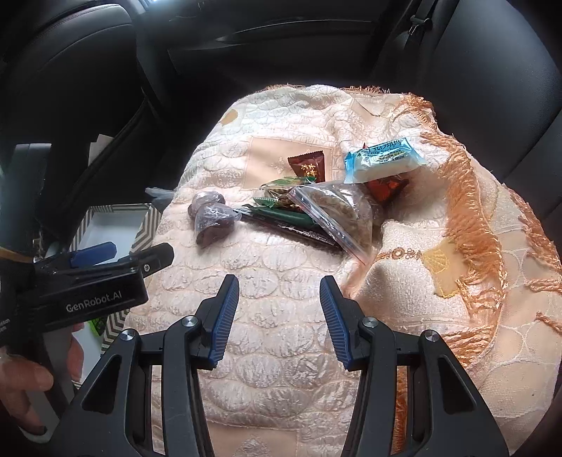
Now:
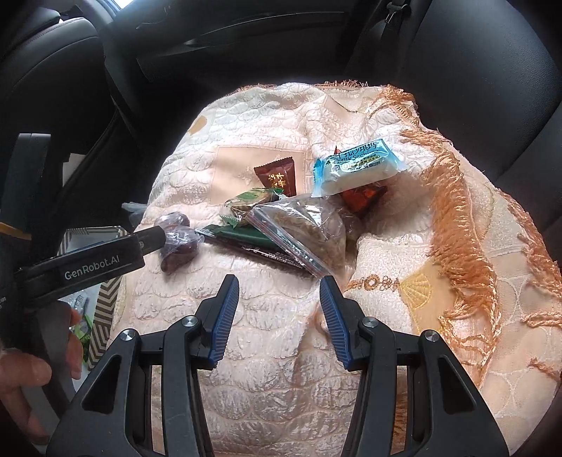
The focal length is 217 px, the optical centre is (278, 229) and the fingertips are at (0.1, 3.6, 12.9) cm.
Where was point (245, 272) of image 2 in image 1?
[280, 247]
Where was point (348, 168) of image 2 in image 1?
[377, 160]
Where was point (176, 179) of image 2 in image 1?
[210, 163]
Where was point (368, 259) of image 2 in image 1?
[393, 236]
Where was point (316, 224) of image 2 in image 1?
[349, 204]
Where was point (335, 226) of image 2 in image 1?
[364, 209]
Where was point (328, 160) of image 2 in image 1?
[359, 153]
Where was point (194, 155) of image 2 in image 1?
[229, 143]
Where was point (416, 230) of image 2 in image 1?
[433, 216]
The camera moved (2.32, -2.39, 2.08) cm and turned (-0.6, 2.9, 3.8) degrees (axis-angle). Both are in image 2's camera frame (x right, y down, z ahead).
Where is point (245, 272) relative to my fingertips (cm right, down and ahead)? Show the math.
Same point in image 1: (280, 247)
Lens distortion: small
Corrected for the turn = (280, 247) rotated by (0.6, -2.9, -3.8) degrees = (270, 245)
Parallax in y = 245 - 272 = -27 px
Pixels from centre = 245 - 229 = 16 px
Depth = (focal length * move down - pixels from centre * move ahead) / parallax = (217 * (-2.39) - 16 * 2.08) / (-27) = (-518.63 - 33.28) / (-27) = -551.91 / (-27) = 20.4 cm
Right of the camera = (x - centre x) * depth / focal length = (245 - 278) * 20.4 / 217 = -3.1 cm
Down from the camera = (y - centre y) * depth / focal length = (272 - 229) * 20.4 / 217 = 4.0 cm
From the fingertips = (right, down, depth) - fingertips = (-3.1, 4.0, 20.4) - (0.1, 3.6, 12.9) = (-3.2, 0.4, 7.5) cm
Between the fingers? no
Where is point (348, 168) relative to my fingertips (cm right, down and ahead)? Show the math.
Same point in image 1: (377, 160)
Lens distortion: too large to triangulate
Estimated depth: about 17.3 cm
Right of the camera: about 6.0 cm
Down from the camera: about -5.3 cm
From the fingertips = (right, down, depth) - fingertips = (6.0, -5.3, 17.3) - (0.1, 3.6, 12.9) = (5.9, -8.9, 4.4) cm
Between the fingers? no
